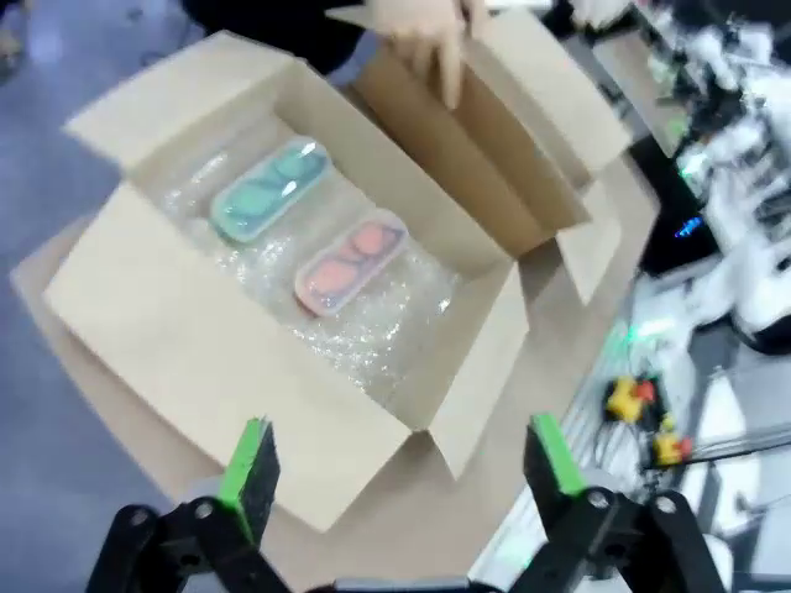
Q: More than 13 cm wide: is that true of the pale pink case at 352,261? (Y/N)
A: N
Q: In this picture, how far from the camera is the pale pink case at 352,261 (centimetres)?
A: 53.3 cm.
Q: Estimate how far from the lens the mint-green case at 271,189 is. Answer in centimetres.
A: About 48.1 cm.
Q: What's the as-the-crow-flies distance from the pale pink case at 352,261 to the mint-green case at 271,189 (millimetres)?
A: I'd say 129 mm.
